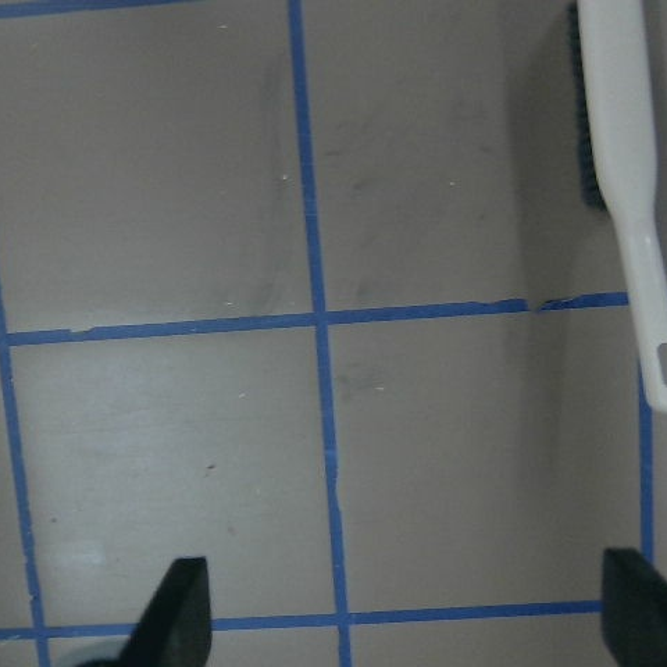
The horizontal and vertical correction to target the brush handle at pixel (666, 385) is 7 in right and 0 in up.
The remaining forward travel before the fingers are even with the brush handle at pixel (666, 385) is 9 in.
